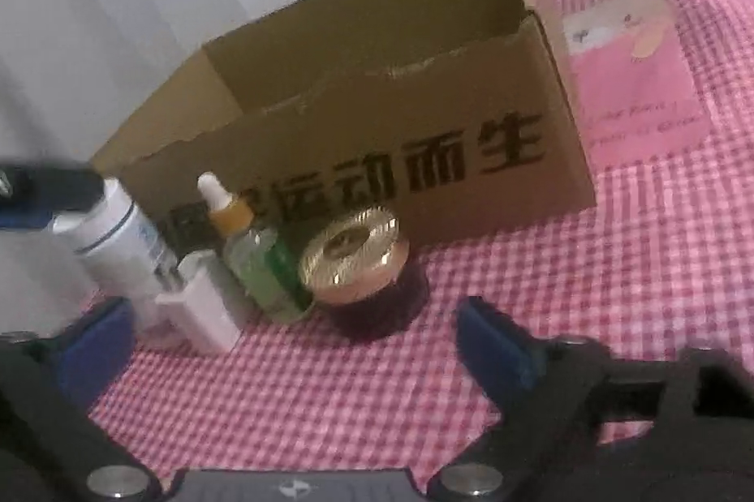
With respect to the pink gift bag located at <634, 79>, is the white jar located at <122, 248> on the right or the left as seen in the photo? -> Left.
If someone slid the box located at <381, 167> over to the gold-lidded jar located at <366, 266>, would it travel up or down in the frame? -> Down.
To bring the gold-lidded jar located at <366, 266> to the pink gift bag located at <634, 79>, should the robot move it toward the left or the right side of the image? -> Right.
If the fingers spread to 25 mm, is the gold-lidded jar located at <366, 266> narrow enough for them? Reply YES or NO. -> NO.
With respect to the image's vertical axis, is the box located at <381, 167> displaced down or up from the pink gift bag located at <634, 79>? -> Down.
Camera directions only: what left/right, up/down and forward/back move takes the box located at <381, 167> to the white jar located at <122, 248>? Measure in millimetres. -> Left: 147 mm, then down: 48 mm, then forward: 38 mm.
